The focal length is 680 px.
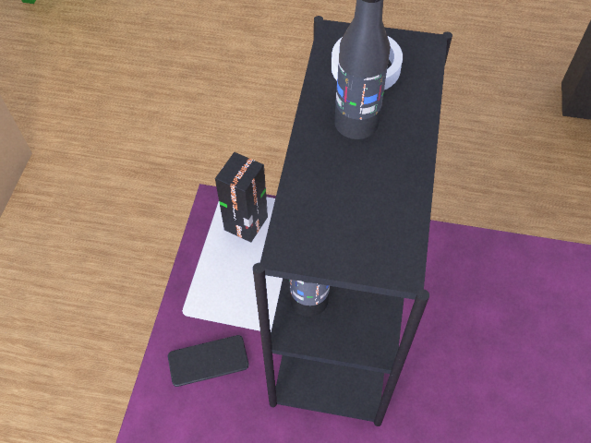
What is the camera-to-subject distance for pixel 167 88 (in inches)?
110.43

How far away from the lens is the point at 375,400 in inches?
48.81

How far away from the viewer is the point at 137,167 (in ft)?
8.50

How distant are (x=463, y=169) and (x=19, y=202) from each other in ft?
5.46

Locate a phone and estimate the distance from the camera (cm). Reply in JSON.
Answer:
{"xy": [208, 360], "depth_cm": 129.0}

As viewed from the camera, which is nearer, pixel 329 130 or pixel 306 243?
pixel 306 243

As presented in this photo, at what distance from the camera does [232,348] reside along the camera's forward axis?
130.3cm

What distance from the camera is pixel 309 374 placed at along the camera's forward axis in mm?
1266

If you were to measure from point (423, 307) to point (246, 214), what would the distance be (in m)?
0.61

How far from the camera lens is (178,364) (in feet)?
4.22

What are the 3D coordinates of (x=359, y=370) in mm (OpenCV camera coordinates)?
(120, 279, 1270)

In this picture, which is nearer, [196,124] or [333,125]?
[333,125]

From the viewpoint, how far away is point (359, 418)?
1.23 m

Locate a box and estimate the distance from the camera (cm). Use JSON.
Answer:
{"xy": [242, 196], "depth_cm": 129.2}

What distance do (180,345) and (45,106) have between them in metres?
1.79

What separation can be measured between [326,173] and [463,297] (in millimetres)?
614

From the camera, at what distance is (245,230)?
140.2 cm

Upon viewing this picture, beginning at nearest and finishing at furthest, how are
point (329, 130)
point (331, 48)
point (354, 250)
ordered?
point (354, 250) → point (329, 130) → point (331, 48)

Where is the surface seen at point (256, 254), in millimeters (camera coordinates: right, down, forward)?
(-82, 69, 1421)
